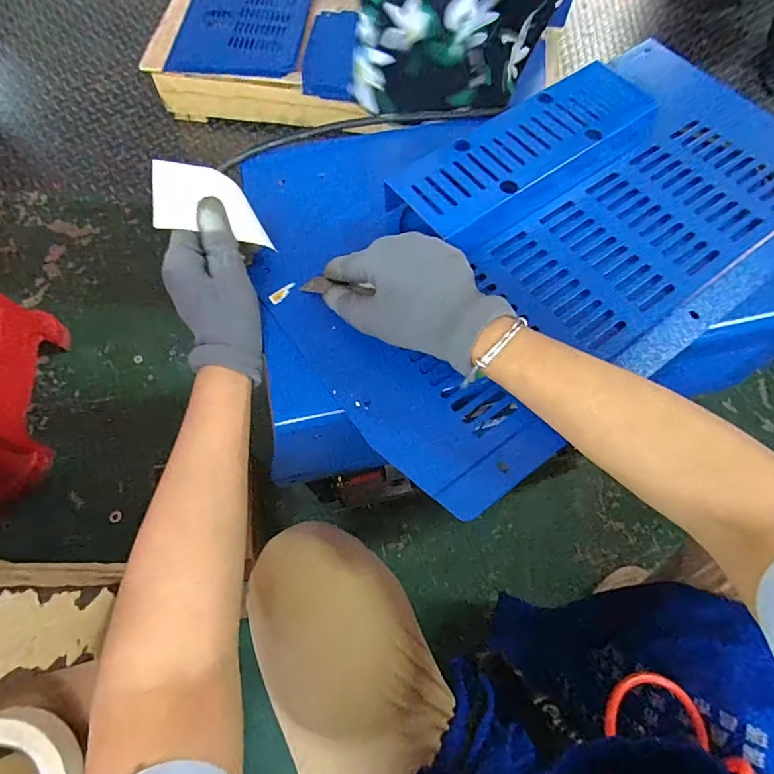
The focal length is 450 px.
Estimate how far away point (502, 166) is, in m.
0.39
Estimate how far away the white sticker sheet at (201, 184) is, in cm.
37.2
